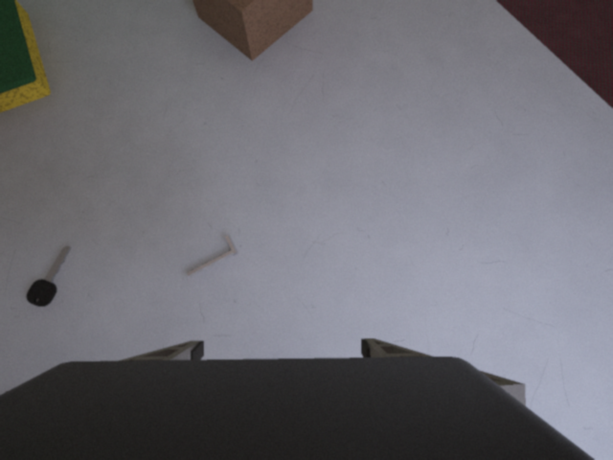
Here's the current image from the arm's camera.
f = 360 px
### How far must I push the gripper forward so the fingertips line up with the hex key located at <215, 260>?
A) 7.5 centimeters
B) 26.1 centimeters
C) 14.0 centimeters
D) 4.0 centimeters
C) 14.0 centimeters

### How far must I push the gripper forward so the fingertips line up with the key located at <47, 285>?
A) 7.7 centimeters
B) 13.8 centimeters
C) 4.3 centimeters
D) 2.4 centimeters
B) 13.8 centimeters

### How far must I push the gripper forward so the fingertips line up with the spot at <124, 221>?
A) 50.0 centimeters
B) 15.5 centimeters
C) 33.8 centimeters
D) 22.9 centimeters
B) 15.5 centimeters

